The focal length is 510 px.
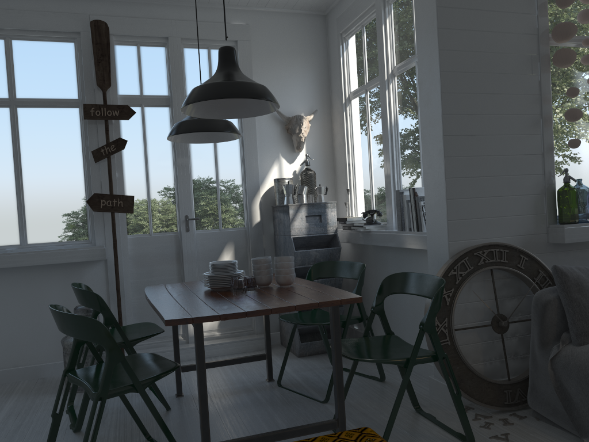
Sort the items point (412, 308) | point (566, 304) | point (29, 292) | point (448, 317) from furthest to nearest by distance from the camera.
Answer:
point (29, 292)
point (412, 308)
point (448, 317)
point (566, 304)

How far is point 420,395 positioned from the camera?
385cm

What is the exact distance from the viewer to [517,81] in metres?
3.74

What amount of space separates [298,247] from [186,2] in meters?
2.78

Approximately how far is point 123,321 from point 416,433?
10.4 ft

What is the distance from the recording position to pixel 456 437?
3.11 metres

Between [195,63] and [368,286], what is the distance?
9.71 ft

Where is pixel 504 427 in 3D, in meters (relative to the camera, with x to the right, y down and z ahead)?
(1.32, 1.24, 3.22)

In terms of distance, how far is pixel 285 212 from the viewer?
5105 mm

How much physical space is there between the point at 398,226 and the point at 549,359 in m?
1.58

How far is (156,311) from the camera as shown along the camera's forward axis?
2982 mm

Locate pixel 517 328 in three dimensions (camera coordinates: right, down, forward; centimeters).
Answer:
(165, 73, 377)

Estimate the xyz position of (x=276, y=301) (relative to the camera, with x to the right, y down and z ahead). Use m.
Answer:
(-0.10, 0.41, 2.94)

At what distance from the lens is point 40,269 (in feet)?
16.0

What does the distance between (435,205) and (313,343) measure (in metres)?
2.02

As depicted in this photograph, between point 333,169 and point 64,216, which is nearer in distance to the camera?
point 64,216

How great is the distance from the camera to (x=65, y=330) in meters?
2.70

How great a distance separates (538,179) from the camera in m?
3.81

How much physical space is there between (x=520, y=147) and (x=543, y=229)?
0.65 metres

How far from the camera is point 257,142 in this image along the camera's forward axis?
5.55 metres

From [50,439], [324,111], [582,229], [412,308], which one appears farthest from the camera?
[324,111]

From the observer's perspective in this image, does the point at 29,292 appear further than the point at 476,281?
Yes

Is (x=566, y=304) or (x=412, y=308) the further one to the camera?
(x=412, y=308)
